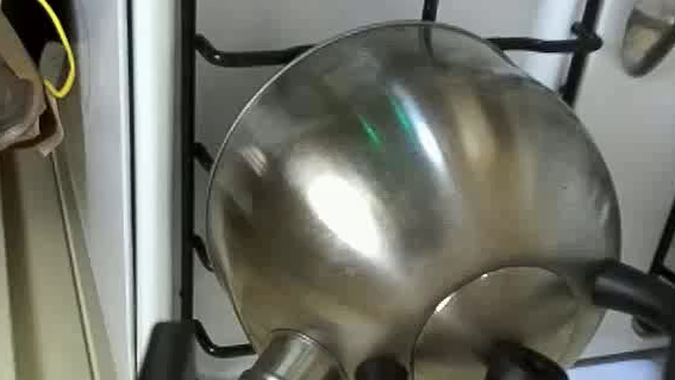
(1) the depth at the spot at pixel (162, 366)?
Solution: about 13.4 centimeters
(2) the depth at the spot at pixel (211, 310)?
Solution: about 52.5 centimeters
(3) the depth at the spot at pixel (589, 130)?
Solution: about 53.9 centimeters
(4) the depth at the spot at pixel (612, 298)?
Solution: about 38.0 centimeters
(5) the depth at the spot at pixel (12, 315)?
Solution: about 84.2 centimeters
